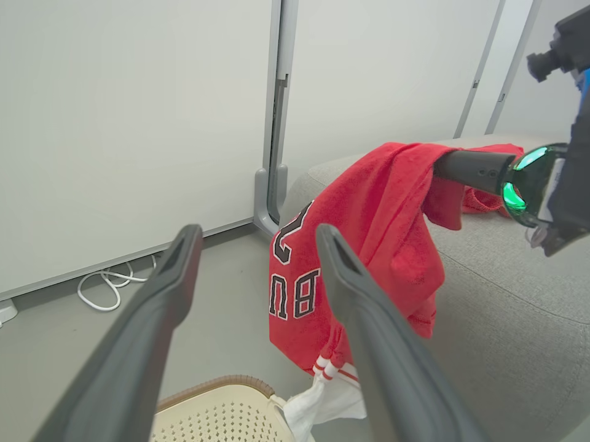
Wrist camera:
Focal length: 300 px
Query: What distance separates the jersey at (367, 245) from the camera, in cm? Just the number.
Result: 22.2
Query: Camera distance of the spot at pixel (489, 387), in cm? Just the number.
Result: 38.1
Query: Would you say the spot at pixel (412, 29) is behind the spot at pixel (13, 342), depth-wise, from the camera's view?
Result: yes
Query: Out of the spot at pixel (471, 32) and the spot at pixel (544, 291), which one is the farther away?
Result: spot at pixel (471, 32)
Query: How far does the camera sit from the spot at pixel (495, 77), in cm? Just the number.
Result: 135.3
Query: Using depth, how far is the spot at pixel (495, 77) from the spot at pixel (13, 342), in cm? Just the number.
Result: 190.0
